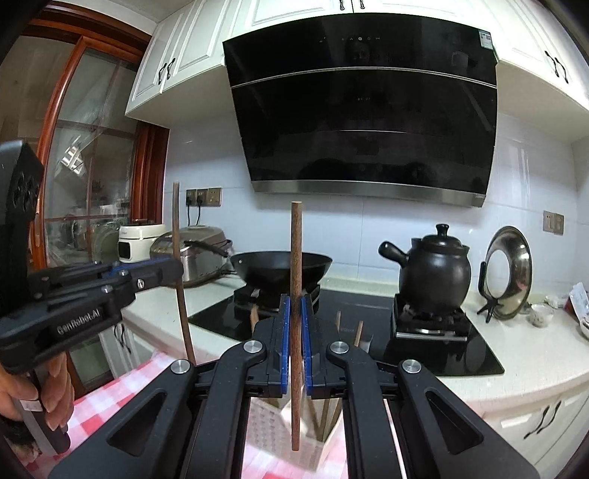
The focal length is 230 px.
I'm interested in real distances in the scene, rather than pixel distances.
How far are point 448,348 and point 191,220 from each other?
1.262m

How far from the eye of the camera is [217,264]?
914 mm

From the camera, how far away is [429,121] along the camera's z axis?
550mm

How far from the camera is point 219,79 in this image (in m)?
0.718

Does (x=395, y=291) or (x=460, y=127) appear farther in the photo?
(x=395, y=291)

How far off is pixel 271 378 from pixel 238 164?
1095 mm

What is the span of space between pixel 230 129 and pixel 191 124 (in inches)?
12.43

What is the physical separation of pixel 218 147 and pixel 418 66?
97.6 cm

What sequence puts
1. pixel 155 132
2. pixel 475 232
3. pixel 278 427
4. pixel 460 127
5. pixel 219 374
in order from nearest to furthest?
pixel 219 374 < pixel 278 427 < pixel 460 127 < pixel 475 232 < pixel 155 132

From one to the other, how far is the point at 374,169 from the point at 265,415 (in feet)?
2.401

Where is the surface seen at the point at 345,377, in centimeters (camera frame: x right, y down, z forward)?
(1.7, 4.6, 6.6)

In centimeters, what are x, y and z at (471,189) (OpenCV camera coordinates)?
(60.9, -17.5, 61.2)

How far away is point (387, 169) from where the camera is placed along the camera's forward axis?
697mm

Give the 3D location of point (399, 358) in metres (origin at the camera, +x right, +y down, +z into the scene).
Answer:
(0.225, 0.253, 0.410)

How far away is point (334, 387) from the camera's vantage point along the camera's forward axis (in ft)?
0.211

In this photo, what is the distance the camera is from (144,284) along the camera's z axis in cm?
12.6

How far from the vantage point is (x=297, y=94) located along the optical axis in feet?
2.101

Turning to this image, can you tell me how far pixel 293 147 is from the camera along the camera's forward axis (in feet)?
2.499

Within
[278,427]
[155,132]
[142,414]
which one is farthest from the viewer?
[155,132]

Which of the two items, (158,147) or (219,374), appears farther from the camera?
(158,147)

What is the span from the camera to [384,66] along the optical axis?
49.7 centimetres

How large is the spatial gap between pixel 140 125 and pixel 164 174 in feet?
1.264

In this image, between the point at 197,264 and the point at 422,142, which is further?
the point at 197,264
